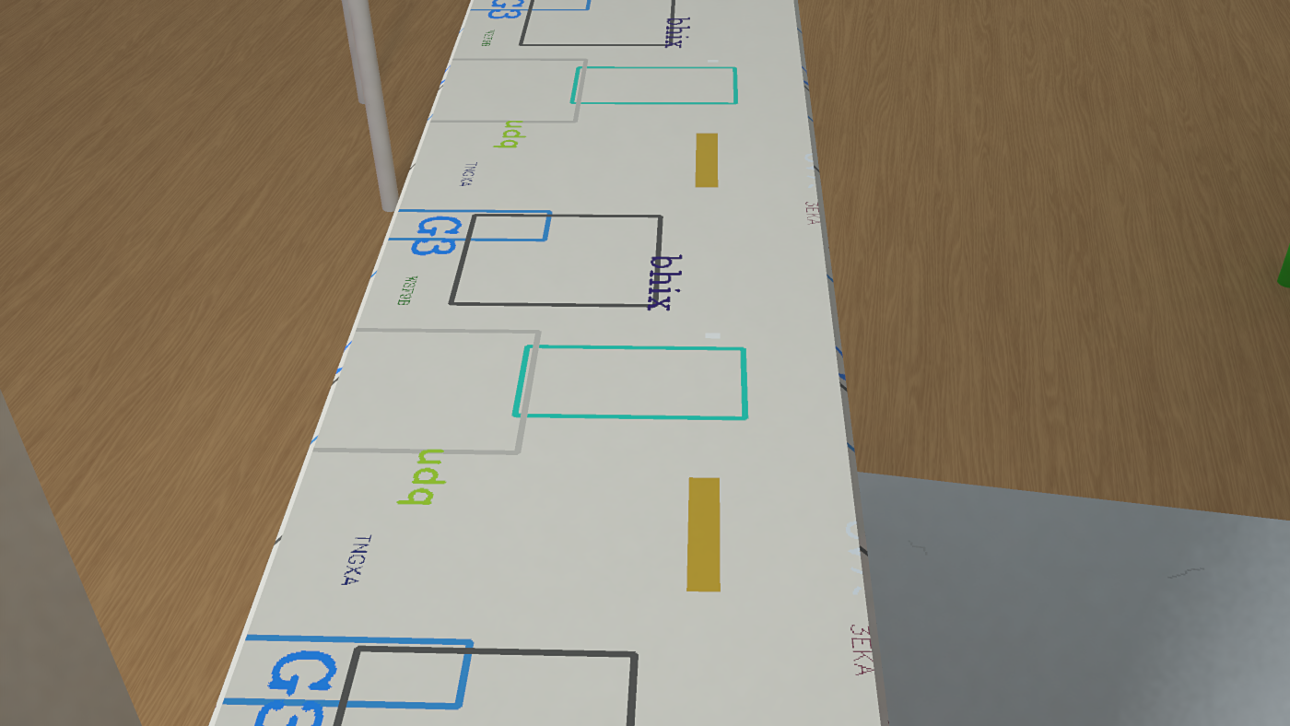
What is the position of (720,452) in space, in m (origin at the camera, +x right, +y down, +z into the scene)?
(0.007, 0.009, 0.125)

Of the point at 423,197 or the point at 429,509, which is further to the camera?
the point at 423,197

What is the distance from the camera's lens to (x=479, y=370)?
5.32 inches

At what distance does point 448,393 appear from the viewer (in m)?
0.132

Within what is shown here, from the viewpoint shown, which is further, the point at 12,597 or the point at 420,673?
the point at 12,597

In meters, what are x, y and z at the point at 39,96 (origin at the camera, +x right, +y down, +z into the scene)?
(-1.105, -0.486, 2.376)

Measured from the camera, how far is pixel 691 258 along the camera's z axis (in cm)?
15.1

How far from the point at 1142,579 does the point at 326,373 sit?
59.43 inches

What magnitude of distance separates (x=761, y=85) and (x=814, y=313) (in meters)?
0.055

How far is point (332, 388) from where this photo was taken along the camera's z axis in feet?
0.440

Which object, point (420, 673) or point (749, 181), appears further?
point (749, 181)

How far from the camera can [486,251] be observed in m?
0.153

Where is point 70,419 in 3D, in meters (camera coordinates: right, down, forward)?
(-0.732, 0.072, 1.659)

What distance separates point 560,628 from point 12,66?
106.89 inches

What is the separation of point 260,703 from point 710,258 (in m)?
0.073

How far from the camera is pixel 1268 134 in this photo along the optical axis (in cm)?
218.3

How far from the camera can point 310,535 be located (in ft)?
0.384

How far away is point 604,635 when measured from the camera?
0.107 meters

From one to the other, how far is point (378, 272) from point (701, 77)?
6.2cm

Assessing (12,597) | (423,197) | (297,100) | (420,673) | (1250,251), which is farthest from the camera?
(297,100)

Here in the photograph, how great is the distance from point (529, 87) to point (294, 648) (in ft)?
0.333

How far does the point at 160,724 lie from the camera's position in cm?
129.1

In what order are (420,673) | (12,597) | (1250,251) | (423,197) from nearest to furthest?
1. (420,673)
2. (423,197)
3. (12,597)
4. (1250,251)
